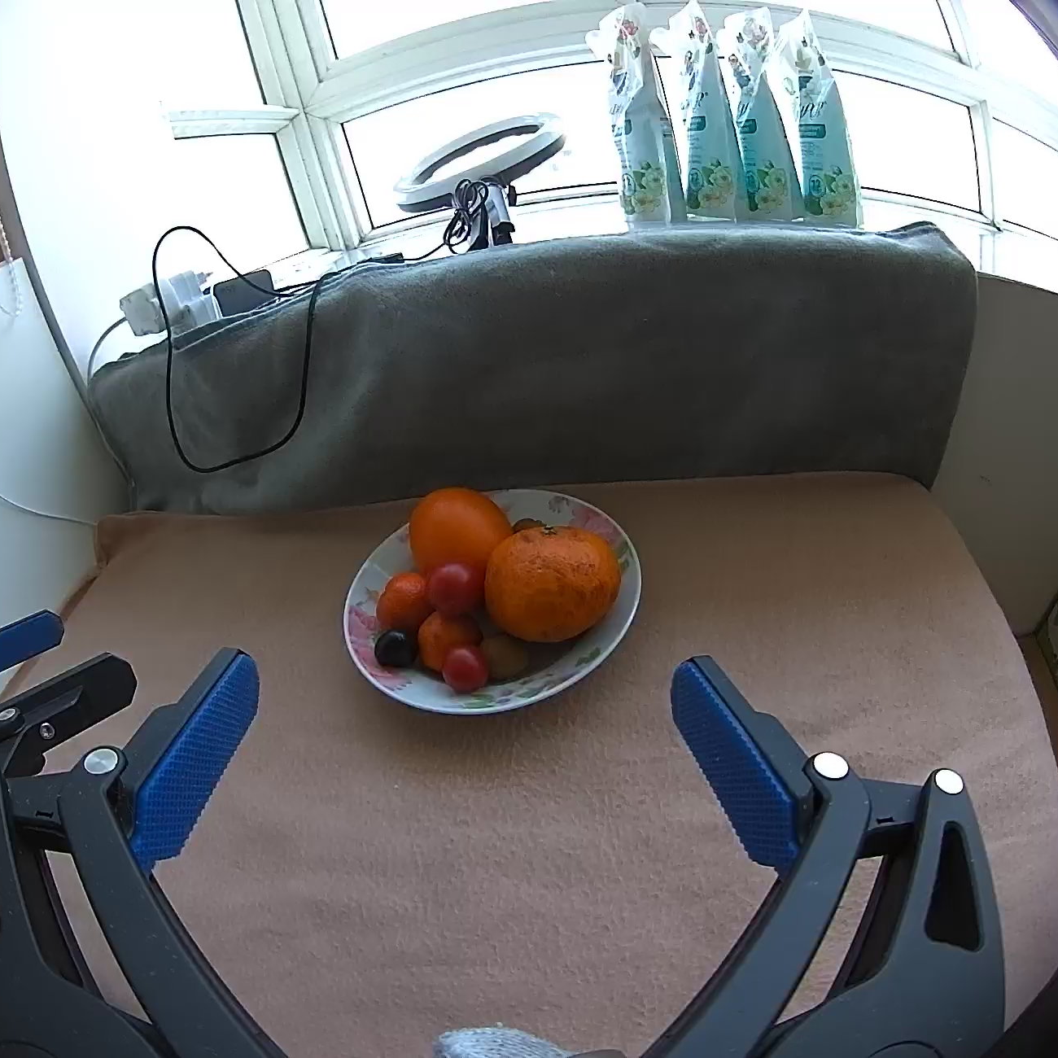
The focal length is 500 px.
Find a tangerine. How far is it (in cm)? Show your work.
Location: (555, 578)
Endpoints: (485, 584), (619, 584)
Span in the image = 619 - 485 = 134 px
Actual span ~ 6.7 cm
Distance from the camera = focal length * actual span / span in the image = 500 * 6.7 / 134 = 25.0 cm
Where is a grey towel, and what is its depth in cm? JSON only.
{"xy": [700, 351], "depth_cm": 27.9}
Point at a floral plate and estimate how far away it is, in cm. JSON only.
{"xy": [564, 662], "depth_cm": 24.6}
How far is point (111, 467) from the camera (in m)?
0.50
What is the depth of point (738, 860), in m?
0.15
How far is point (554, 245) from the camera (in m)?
0.28
